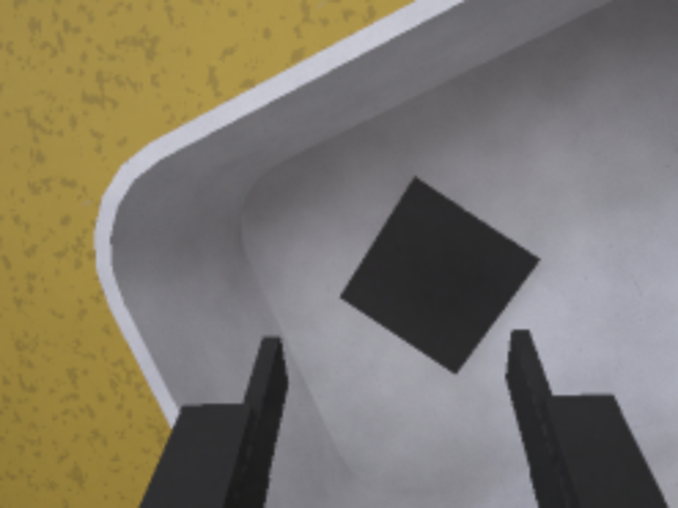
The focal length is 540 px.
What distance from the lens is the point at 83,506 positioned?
0.304m

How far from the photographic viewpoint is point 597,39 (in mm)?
199

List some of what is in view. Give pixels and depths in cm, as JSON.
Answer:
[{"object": "tile", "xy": [437, 275], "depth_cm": 22.5}, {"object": "bin", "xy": [676, 218], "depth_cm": 19.9}]

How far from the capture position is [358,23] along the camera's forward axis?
22.6cm

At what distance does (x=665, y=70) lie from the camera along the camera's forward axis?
193 mm

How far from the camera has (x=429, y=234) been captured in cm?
22.4

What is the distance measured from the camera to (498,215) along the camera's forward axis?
218mm

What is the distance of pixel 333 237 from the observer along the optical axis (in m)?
0.239

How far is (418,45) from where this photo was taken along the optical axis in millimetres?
152
